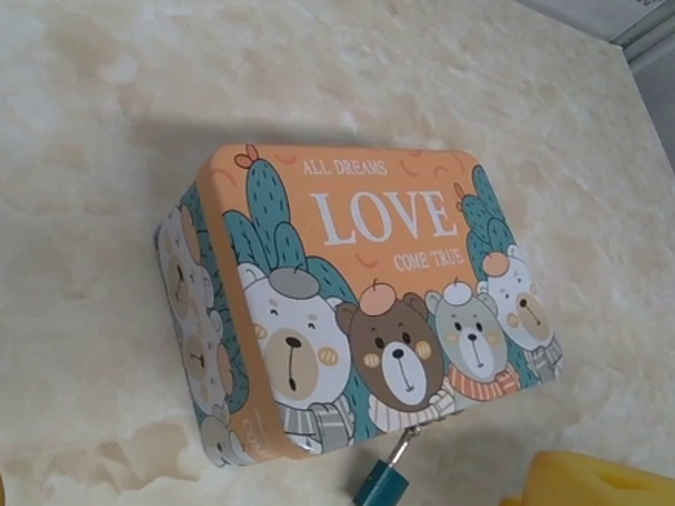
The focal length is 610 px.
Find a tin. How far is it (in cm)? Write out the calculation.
Position in the image: (352, 294)
Edges: (315, 148), (391, 432)
Size in the image = √((391 - 315)² + (432 - 148)²) = 294 px
Actual size ≈ 12.7 cm
Distance = focal length × actual size / size in the image = 610 × 12.7 / 294 = 26.4 cm
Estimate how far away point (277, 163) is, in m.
0.26
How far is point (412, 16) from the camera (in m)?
0.51
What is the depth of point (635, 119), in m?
0.64
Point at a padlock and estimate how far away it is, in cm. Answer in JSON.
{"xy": [382, 489], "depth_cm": 28.9}
